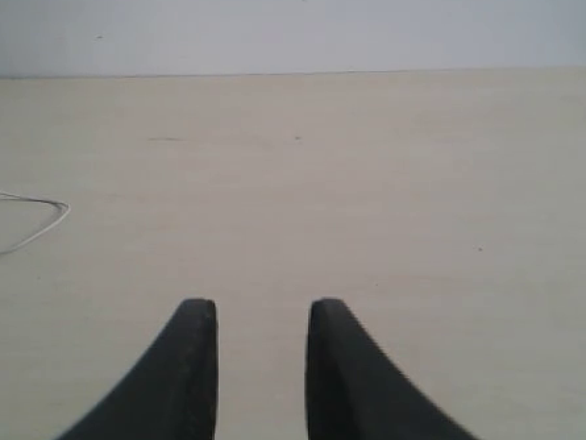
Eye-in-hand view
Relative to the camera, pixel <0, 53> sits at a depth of 64 cm.
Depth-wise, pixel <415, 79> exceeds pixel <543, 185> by 16 cm.
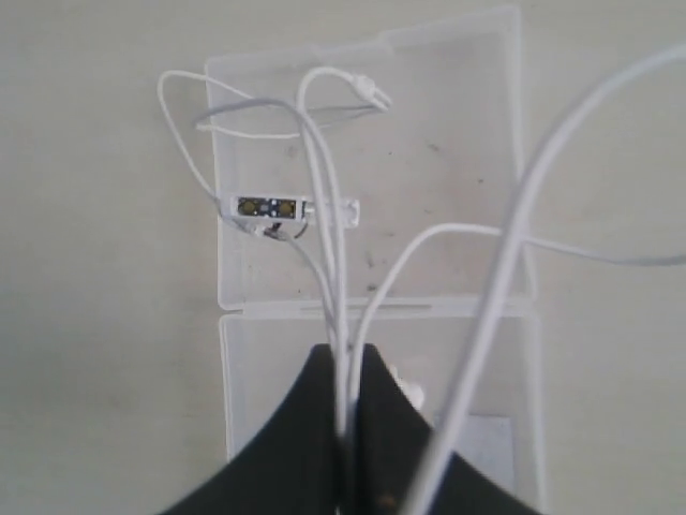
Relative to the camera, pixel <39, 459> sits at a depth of 24 cm.
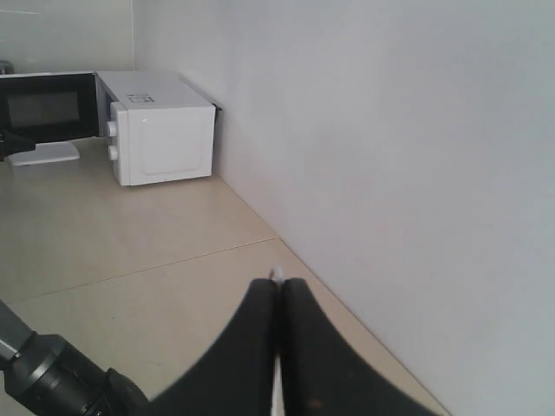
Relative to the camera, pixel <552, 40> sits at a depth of 53 cm.
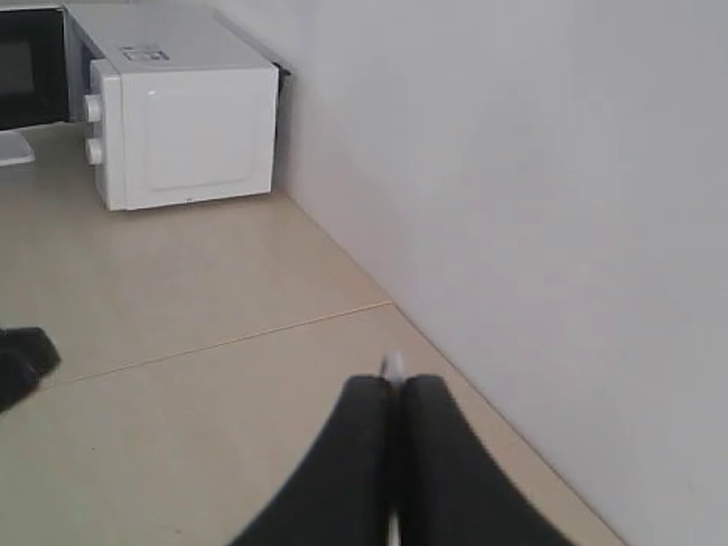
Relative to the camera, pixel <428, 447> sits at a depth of 10 cm.
